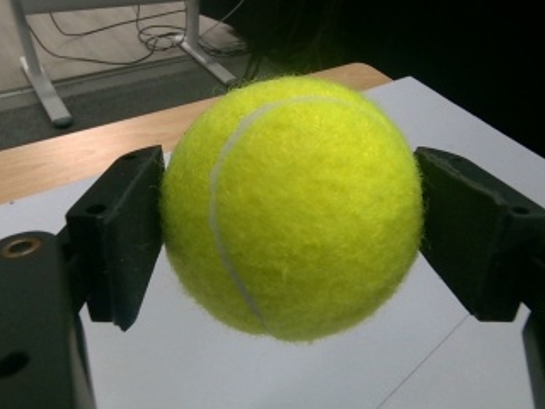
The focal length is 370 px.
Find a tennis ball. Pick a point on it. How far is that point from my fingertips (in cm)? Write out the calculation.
Where the fingertips would meet: at (280, 188), depth: about 10.8 cm
Tennis ball: at (292, 191), depth: about 8.0 cm
Forward = object depth - fingertip depth = 8.0 - 10.8 = -2.8 cm
Right of the fingertips: about 0.1 cm
Down from the fingertips: about 0.2 cm
Total distance = sqrt(forward^2 + right^2 + down^2) = sqrt((-2.8)^2 + 0.1^2 + 0.2^2) = 2.8 cm
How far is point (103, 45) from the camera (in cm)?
193.2
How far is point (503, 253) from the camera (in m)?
0.078
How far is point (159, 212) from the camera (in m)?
0.102
